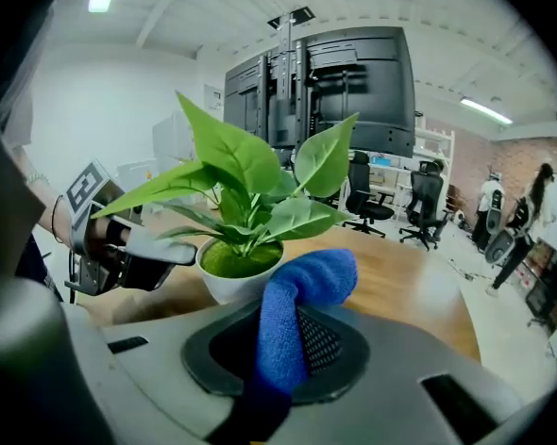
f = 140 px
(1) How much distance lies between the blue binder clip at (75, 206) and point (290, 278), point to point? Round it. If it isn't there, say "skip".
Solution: skip
(2) Where in the image can you see the blue cloth? If it isn't there, say "skip".
Solution: (301, 288)
(3) what is distance of point (182, 310) to the camera
Round it.
Solution: Roughly 16 cm.
